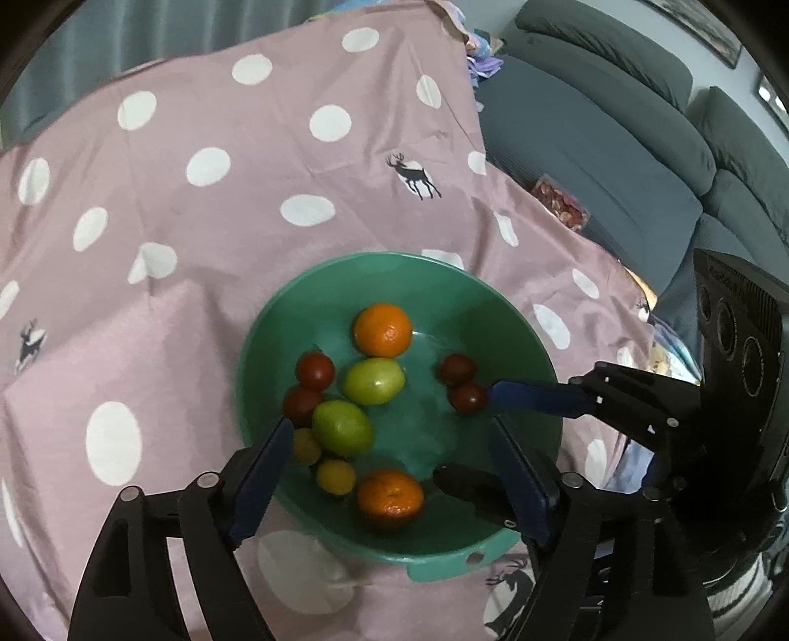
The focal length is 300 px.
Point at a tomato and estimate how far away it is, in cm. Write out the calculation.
Location: (469, 397)
Edges: (463, 384), (474, 413)
Span in the image = √((474 - 463)² + (413 - 384)²) = 31 px
Real span ≈ 2.5 cm
Distance from the camera = focal length × real span / span in the image = 300 × 2.5 / 31 = 24.2 cm
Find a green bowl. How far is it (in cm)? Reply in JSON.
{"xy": [276, 321], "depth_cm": 18.6}
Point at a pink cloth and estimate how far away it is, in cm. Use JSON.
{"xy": [197, 222], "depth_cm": 29.3}
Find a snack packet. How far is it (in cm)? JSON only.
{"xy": [560, 202], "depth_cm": 47.0}
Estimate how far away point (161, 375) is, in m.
0.192
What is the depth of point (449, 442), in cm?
22.9
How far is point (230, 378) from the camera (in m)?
0.187
